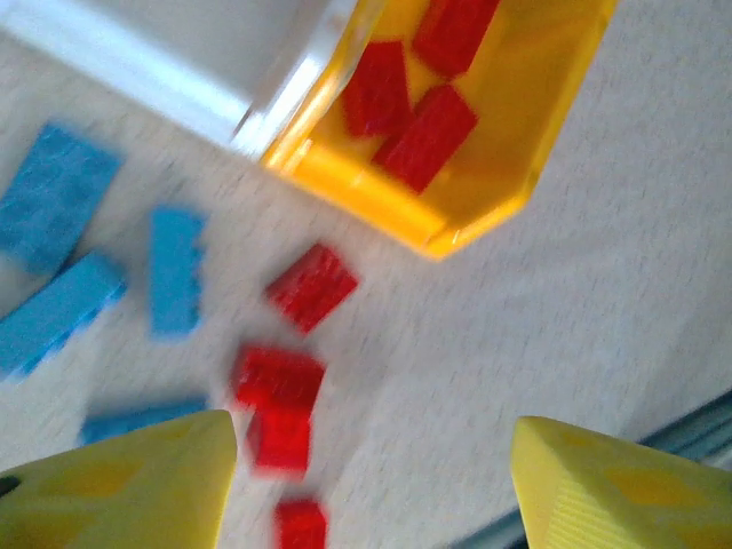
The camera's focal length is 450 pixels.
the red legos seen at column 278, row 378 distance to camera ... 25.0 cm
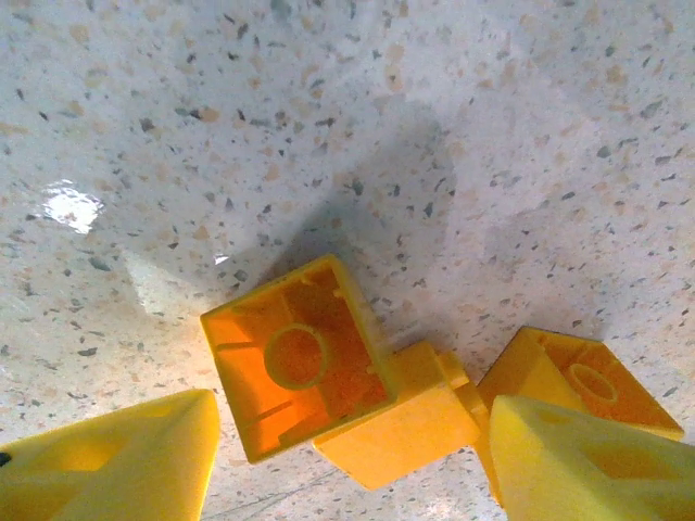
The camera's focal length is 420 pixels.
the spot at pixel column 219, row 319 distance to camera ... 9.5 cm
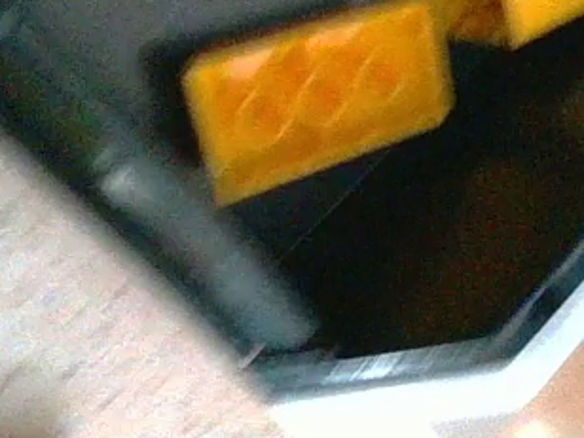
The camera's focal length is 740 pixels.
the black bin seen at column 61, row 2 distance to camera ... 16.8 cm
